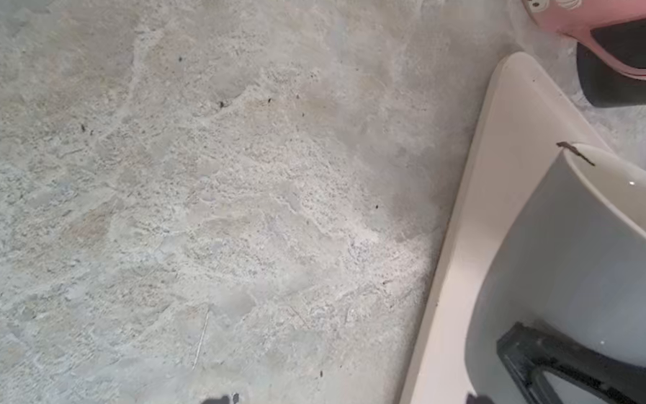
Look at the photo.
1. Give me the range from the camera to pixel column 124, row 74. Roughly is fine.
From the lens, pixel column 124, row 74 is about 20 cm away.
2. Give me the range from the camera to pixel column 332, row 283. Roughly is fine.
From the lens, pixel column 332, row 283 is about 27 cm away.
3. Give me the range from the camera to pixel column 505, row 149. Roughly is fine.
From the lens, pixel column 505, row 149 is about 35 cm away.
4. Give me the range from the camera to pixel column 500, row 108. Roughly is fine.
From the lens, pixel column 500, row 108 is about 35 cm away.
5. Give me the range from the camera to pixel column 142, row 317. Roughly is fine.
From the lens, pixel column 142, row 317 is about 22 cm away.
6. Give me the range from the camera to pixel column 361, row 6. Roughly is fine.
From the lens, pixel column 361, row 6 is about 27 cm away.
